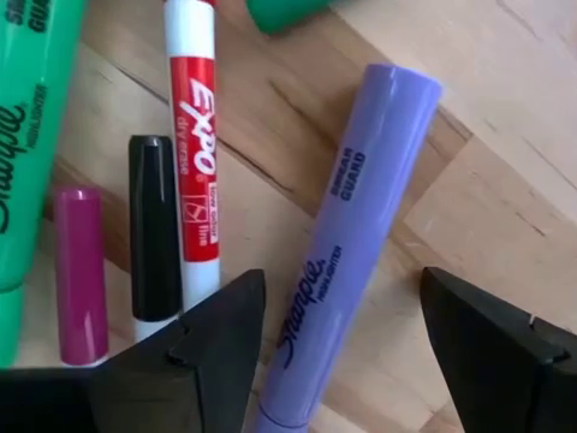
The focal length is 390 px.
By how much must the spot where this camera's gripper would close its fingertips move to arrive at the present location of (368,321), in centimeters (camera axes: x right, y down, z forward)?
(0.6, 1.2, 0.3)

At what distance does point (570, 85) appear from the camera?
3.79 inches

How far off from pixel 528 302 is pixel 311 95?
8.6cm

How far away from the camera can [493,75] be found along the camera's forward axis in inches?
3.79

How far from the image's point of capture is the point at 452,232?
0.10 m

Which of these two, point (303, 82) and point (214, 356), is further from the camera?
point (303, 82)

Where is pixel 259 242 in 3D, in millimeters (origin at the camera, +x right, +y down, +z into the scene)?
(-8, 7, 107)

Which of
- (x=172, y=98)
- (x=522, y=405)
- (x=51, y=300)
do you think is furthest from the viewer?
(x=51, y=300)

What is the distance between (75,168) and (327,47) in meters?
0.07

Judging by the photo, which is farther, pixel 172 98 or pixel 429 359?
pixel 429 359

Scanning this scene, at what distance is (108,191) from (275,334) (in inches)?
2.37

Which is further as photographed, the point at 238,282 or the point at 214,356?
the point at 238,282

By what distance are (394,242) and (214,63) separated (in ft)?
0.21

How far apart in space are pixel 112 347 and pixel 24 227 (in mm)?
41

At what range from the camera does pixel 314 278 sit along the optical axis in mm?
93

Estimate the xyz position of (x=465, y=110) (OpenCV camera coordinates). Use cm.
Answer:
(4.6, -2.7, 9.8)

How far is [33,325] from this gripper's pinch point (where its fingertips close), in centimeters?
9.0

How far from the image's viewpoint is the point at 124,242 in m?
0.11

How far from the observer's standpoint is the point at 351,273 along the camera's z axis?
92 millimetres

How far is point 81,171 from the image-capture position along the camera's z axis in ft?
0.34

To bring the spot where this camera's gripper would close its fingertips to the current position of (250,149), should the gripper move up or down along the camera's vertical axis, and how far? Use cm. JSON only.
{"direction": "up", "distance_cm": 3.6}

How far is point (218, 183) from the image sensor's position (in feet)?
0.34

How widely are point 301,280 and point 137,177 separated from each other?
0.05 m

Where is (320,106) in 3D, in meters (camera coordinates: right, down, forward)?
(0.008, -0.028, 0.099)

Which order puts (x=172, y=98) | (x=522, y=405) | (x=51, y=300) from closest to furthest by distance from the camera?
1. (x=522, y=405)
2. (x=172, y=98)
3. (x=51, y=300)

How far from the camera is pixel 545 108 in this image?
98mm

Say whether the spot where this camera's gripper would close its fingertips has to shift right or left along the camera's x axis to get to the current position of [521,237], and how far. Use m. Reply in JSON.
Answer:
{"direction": "right", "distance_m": 0.048}
